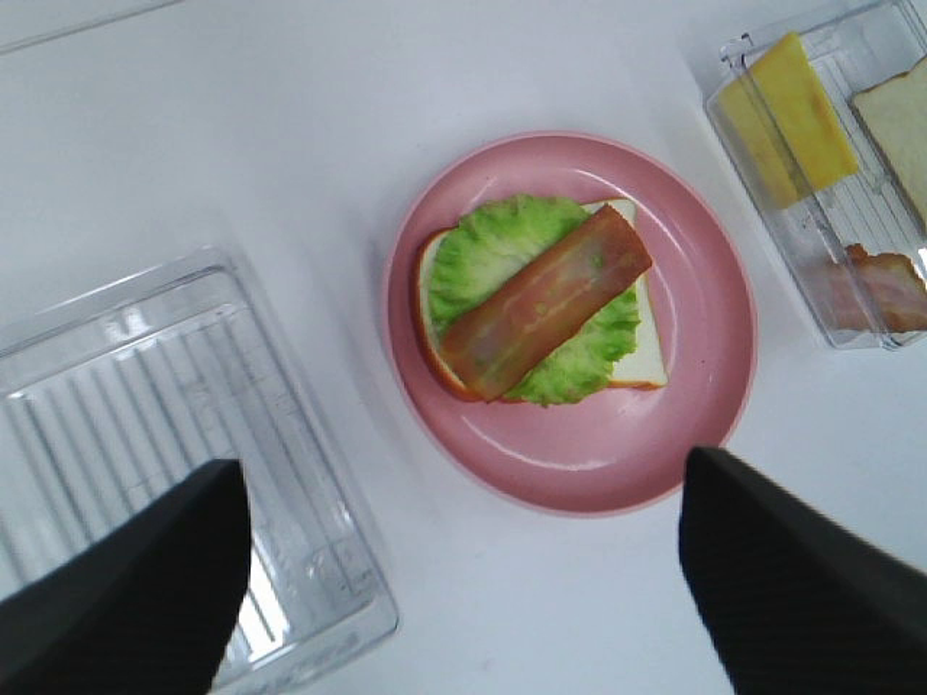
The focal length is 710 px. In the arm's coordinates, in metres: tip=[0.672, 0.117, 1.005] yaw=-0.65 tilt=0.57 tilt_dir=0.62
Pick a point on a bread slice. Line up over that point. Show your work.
Bread slice: pixel (642, 369)
Going straight down, the gripper lands at: (354, 462)
Error right in the picture: about 0.152 m
Error up in the picture: about 0.051 m
Picture right, in the arm's axes = (cos(yaw), sin(yaw)) = (cos(-0.65), sin(-0.65)) = (0.796, -0.605)
Picture up, in the arm's axes = (-sin(yaw), cos(yaw)) = (0.605, 0.796)
Move = error right * picture right + error up * picture up = 0.152 * (0.796, -0.605) + 0.051 * (0.605, 0.796) = (0.152, -0.051) m
Target = tip + move = (0.672, 0.117) + (0.152, -0.051) = (0.824, 0.066) m
Distance to move = sqrt(0.152^2 + (-0.051)^2) = 0.160 m
Lined up before moving (within 0.02 m)? 0.160 >= 0.02, so no
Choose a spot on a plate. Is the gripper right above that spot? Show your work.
Plate: pixel (610, 452)
Going straight down, the gripper lands at: (354, 462)
Error right in the picture: about 0.140 m
Error up in the picture: about 0.007 m
Picture right, in the arm's axes = (cos(yaw), sin(yaw)) = (cos(-0.65), sin(-0.65)) = (0.796, -0.605)
Picture up, in the arm's axes = (-sin(yaw), cos(yaw)) = (0.605, 0.796)
Move = error right * picture right + error up * picture up = 0.140 * (0.796, -0.605) + 0.007 * (0.605, 0.796) = (0.116, -0.079) m
Target = tip + move = (0.672, 0.117) + (0.116, -0.079) = (0.788, 0.038) m
Distance to move = sqrt(0.116^2 + (-0.079)^2) = 0.140 m
Lined up (within 0.02 m)? 0.140 >= 0.02, so no
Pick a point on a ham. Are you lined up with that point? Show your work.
Ham: pixel (545, 303)
Going straight down, the gripper lands at: (354, 462)
Error right in the picture: about 0.093 m
Error up in the picture: about 0.084 m
Picture right, in the arm's axes = (cos(yaw), sin(yaw)) = (cos(-0.65), sin(-0.65)) = (0.796, -0.605)
Picture up, in the arm's axes = (-sin(yaw), cos(yaw)) = (0.605, 0.796)
Move = error right * picture right + error up * picture up = 0.093 * (0.796, -0.605) + 0.084 * (0.605, 0.796) = (0.125, 0.011) m
Target = tip + move = (0.672, 0.117) + (0.125, 0.011) = (0.797, 0.128) m
Distance to move = sqrt(0.125^2 + 0.011^2) = 0.125 m
Lined up (within 0.02 m)? 0.125 >= 0.02, so no
